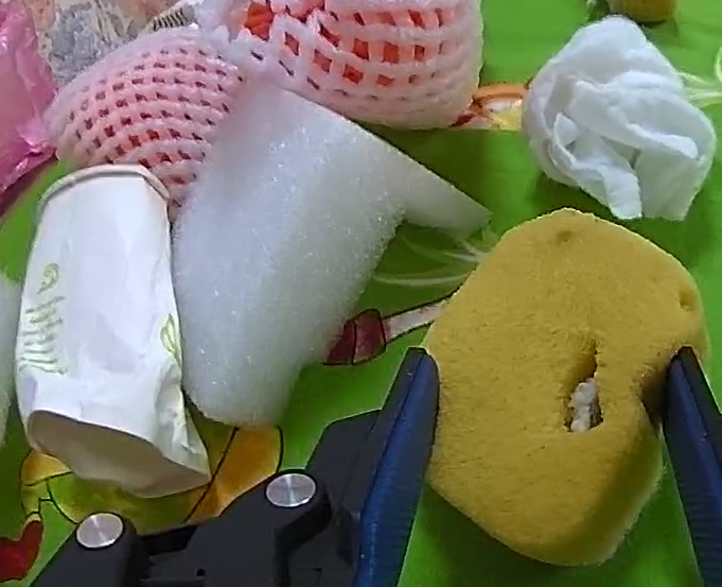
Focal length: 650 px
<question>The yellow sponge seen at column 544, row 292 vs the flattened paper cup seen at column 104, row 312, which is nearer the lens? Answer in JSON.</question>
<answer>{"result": "yellow sponge"}</answer>
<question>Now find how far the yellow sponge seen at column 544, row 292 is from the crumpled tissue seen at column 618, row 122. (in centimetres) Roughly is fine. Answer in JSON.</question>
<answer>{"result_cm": 6}</answer>
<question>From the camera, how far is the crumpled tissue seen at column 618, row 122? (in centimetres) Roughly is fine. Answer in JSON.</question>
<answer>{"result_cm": 16}</answer>
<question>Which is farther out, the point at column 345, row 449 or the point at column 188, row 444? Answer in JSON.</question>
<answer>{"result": "point at column 188, row 444"}</answer>
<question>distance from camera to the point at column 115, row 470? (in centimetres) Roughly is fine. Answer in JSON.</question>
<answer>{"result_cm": 16}</answer>
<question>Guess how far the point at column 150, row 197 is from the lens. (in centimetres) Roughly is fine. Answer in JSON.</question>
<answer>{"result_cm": 19}</answer>
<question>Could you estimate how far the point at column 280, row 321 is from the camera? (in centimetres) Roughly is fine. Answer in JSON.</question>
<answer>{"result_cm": 16}</answer>
